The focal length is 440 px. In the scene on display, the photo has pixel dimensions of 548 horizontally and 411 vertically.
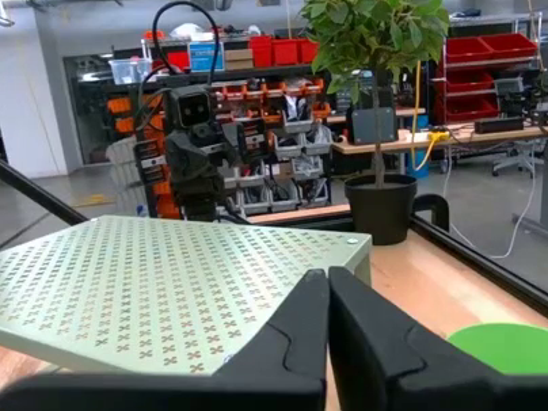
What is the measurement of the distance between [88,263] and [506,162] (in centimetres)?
488.0

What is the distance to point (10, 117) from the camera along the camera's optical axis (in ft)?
16.025

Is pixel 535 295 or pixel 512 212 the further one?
pixel 512 212

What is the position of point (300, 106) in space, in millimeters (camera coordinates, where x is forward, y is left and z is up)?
(2270, -140, 515)

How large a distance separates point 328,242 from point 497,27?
5.414m

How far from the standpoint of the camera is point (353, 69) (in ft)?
2.216

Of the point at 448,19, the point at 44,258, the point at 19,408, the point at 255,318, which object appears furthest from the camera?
the point at 448,19

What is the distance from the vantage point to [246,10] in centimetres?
475.2

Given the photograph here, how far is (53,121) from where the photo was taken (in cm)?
495.5

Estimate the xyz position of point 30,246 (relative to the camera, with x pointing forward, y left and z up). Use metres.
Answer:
(0.422, 0.236, -0.039)

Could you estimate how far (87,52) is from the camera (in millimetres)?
4883

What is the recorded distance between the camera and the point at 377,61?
2.170ft

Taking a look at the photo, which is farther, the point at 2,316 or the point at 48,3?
the point at 48,3

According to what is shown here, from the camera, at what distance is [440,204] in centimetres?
80.1

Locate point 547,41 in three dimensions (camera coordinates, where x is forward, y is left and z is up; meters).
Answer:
(4.882, -3.111, 1.866)

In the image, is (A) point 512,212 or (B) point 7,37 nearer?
(A) point 512,212

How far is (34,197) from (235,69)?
1.702 m

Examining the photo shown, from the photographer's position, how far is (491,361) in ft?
1.233

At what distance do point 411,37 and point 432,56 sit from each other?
0.189 ft

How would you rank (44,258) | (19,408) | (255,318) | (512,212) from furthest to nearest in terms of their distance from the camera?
(512,212)
(44,258)
(255,318)
(19,408)

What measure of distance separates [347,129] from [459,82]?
253.1 centimetres

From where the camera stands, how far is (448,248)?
65.8 cm

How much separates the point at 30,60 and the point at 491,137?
4.740 metres
